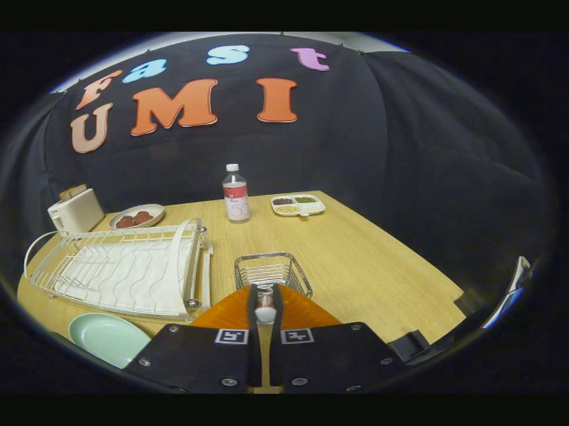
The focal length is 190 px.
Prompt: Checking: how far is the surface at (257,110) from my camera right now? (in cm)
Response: 59.6

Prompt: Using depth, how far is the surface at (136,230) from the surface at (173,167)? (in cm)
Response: 37.9

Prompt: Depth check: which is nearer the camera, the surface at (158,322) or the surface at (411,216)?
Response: surface at (158,322)

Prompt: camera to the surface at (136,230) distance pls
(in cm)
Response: 32.7

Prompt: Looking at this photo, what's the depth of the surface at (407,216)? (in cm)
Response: 74.8

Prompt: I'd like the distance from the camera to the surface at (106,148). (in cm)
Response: 48.4

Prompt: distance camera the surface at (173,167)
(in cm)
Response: 61.0

